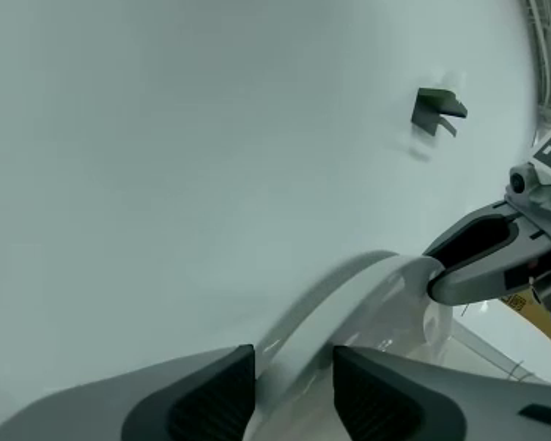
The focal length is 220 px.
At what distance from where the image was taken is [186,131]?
30.2 centimetres

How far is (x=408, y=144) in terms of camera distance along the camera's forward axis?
0.555 m

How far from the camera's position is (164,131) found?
28.7 centimetres

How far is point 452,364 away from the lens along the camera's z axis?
53.9 cm

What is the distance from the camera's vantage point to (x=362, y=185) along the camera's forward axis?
20.77 inches

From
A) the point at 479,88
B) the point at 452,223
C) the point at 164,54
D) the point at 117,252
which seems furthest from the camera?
the point at 452,223

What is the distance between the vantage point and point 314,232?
50.8cm

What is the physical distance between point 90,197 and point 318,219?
0.427 metres

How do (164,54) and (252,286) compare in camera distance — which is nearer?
(164,54)

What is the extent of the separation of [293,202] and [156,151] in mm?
263

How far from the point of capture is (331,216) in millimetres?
515

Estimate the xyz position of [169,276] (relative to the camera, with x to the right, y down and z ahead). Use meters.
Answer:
(-0.191, 0.097, 0.373)

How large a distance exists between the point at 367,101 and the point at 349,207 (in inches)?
9.82

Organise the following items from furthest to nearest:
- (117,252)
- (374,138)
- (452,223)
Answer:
(452,223), (374,138), (117,252)

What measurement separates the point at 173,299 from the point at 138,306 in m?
0.067

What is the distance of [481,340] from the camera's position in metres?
0.472

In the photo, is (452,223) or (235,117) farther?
(452,223)

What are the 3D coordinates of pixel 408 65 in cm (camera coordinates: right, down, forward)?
(31.7, -39.4, 43.7)

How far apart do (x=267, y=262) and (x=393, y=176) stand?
42.7cm

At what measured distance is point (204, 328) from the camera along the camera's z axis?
18.00 inches

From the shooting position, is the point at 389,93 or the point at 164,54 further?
the point at 389,93

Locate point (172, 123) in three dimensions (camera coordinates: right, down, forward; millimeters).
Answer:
(-145, -136, 288)

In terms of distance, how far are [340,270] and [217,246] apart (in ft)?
1.272
